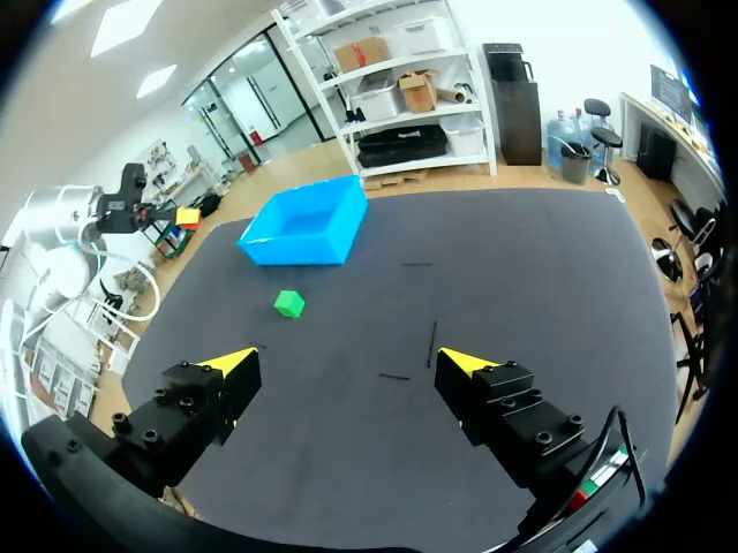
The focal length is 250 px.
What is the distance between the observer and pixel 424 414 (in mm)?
211

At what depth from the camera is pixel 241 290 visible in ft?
1.539

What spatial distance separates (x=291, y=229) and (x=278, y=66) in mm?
3795

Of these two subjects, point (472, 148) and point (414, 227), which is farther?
point (472, 148)

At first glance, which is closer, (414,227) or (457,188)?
(414,227)

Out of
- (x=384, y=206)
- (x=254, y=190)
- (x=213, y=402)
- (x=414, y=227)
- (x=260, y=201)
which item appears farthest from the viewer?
(x=254, y=190)

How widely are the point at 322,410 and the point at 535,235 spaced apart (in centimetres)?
37.8

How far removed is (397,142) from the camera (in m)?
1.726

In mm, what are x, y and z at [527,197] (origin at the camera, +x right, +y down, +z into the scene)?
(303, -127, 342)

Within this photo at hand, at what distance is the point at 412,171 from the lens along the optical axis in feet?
6.004

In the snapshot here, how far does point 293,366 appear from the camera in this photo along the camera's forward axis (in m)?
0.309

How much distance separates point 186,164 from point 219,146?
0.757 metres

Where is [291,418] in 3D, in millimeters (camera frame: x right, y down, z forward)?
(-81, 188, 256)

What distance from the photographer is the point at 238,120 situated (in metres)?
3.402

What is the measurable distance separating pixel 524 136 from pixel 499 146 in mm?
314

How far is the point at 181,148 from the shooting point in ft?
11.106

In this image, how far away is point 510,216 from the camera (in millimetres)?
333

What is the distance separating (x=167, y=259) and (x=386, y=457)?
4412mm

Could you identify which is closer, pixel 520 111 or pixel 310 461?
pixel 310 461

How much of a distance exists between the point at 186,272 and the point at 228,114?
4230 mm

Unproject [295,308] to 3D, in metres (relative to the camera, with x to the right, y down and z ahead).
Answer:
(-0.091, 0.059, 0.358)

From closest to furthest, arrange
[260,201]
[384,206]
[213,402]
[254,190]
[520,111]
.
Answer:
[213,402] → [384,206] → [520,111] → [260,201] → [254,190]

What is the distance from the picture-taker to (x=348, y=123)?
5.462 ft
